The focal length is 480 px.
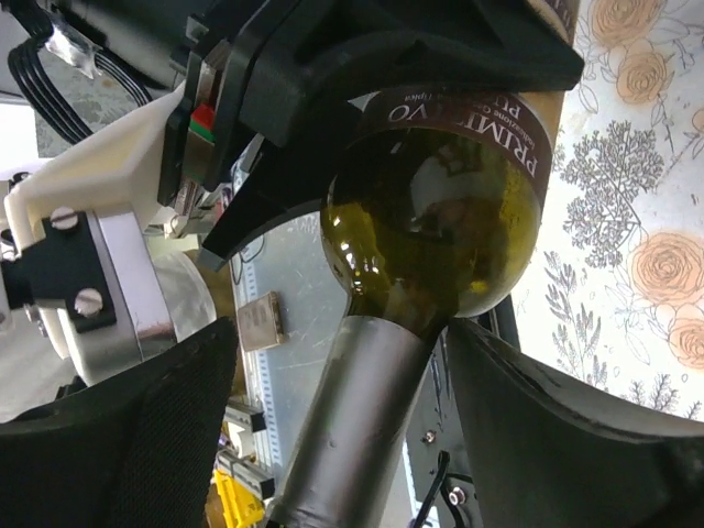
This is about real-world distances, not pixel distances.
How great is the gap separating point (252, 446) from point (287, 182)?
757mm

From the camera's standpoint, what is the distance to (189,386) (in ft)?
0.336

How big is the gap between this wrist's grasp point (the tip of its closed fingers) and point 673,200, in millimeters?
212

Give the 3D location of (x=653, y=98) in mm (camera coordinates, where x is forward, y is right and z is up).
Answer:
(259, 164, 90)

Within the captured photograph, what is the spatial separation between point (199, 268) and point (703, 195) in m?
0.922

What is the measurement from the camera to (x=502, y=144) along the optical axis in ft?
0.450

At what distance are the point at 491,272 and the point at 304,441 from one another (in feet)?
0.233

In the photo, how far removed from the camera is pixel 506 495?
0.097 metres

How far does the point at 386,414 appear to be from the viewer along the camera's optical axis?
0.121 meters

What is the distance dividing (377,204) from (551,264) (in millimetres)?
226

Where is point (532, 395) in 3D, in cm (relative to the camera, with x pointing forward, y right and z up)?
(8.6, 3.3, -2.4)

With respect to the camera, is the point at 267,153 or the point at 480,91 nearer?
the point at 480,91

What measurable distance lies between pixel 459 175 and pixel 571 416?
0.250ft

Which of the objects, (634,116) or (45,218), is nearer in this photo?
(45,218)

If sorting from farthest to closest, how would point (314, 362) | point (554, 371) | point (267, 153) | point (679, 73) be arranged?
point (314, 362) > point (679, 73) > point (267, 153) > point (554, 371)

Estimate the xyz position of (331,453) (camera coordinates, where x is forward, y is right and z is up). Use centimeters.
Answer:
(11.5, -0.5, -4.6)

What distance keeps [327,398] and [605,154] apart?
0.246m

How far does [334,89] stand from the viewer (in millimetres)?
107

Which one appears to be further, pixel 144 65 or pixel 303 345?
pixel 303 345

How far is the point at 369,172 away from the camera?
0.139 meters

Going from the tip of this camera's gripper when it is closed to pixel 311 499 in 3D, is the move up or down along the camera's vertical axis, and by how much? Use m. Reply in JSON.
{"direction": "down", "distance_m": 0.036}

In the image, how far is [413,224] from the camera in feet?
0.432

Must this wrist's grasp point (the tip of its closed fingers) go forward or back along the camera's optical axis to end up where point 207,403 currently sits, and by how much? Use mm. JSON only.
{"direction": "back", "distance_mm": 34}

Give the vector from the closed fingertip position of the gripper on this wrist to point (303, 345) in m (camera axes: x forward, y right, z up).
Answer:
(0.494, -0.064, -0.091)

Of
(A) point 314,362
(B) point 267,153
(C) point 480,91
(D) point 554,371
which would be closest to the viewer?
(D) point 554,371

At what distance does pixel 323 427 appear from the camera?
0.390 ft

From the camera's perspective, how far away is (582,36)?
0.951ft
